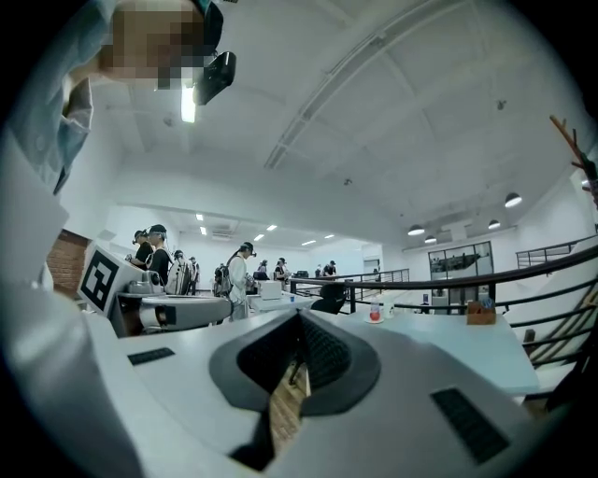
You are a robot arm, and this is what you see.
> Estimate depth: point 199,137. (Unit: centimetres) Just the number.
189.5
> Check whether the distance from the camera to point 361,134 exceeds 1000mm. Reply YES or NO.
YES.
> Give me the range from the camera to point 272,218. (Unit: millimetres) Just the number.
2807
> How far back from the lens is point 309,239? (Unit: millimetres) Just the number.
5504
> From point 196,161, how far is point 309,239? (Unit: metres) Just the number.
4.348
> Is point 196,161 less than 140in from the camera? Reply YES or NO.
YES.
